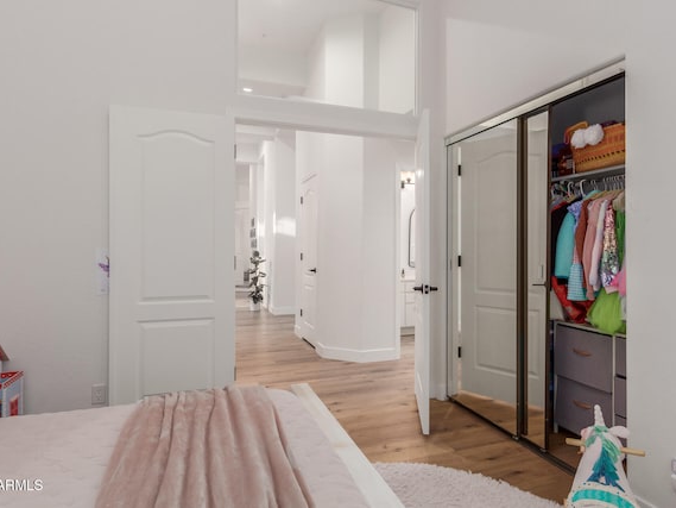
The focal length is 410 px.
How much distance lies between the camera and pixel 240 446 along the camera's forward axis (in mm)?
1169

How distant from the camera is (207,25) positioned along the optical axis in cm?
281

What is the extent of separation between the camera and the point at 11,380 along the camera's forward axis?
2.13 m

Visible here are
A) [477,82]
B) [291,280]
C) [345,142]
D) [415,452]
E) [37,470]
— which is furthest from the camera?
[291,280]

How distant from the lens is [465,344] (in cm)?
314

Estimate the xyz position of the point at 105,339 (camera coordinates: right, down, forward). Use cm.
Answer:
(-149, 55, 263)

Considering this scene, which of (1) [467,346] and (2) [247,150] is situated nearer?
(1) [467,346]

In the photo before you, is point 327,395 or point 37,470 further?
point 327,395

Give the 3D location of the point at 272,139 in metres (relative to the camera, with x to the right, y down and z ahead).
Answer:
(-1.25, -2.17, 7.84)

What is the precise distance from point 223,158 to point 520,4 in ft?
7.06

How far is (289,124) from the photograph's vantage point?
3049 millimetres

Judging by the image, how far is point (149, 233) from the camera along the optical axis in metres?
2.65

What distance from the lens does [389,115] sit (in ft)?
10.9

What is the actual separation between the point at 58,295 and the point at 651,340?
3200mm

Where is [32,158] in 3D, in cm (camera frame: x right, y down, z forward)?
(-184, -57, 248)

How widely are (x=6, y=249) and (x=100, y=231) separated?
50 cm

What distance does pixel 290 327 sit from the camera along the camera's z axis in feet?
20.9

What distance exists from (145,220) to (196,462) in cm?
195

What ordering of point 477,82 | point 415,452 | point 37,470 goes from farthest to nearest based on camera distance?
point 477,82 > point 415,452 > point 37,470

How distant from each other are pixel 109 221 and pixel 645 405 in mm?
3053

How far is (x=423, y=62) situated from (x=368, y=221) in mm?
1654

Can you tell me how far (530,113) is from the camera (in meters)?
2.51

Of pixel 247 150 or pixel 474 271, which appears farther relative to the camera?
pixel 247 150
